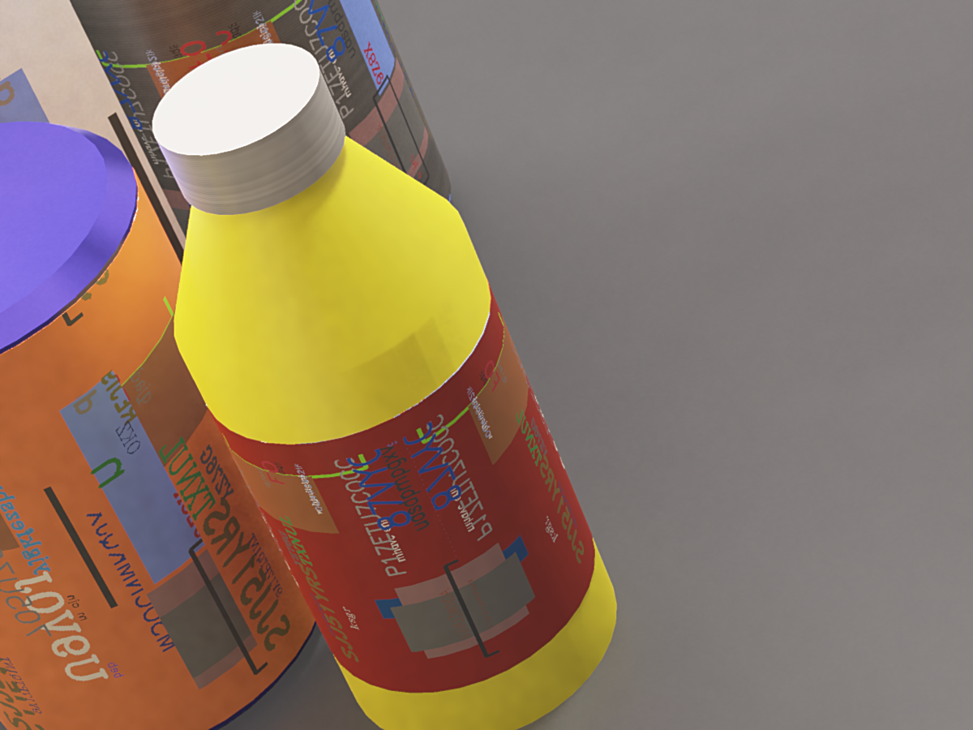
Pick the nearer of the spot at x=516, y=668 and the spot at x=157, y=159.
The spot at x=516, y=668, by the look of it.
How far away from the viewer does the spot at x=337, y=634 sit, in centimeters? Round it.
It's about 55 centimeters away.
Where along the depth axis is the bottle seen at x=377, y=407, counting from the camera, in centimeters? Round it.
Its depth is about 50 centimeters.
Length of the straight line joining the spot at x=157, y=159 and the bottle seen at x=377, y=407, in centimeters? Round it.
Roughly 16 centimeters in a straight line.
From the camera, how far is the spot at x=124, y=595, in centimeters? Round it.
55 centimeters, roughly.
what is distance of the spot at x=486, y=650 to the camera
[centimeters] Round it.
54 centimeters from the camera.
